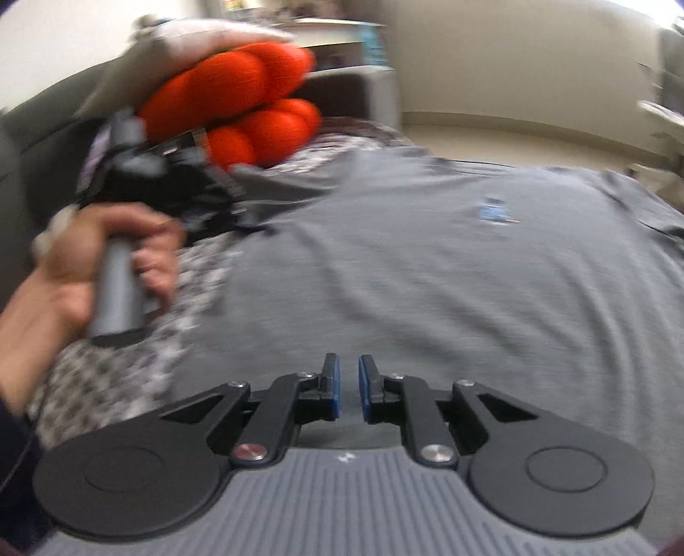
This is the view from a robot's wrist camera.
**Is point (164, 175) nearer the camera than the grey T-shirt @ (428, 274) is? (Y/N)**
Y

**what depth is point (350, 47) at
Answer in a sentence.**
In camera coordinates, point (350, 47) has a depth of 149 cm.

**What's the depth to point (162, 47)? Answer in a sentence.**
The camera is separated from point (162, 47) by 34 cm.

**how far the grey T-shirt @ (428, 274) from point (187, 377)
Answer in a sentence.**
Going straight from the grey T-shirt @ (428, 274) to point (187, 377) covers 22 cm.

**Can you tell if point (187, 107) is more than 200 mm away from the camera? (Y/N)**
Y

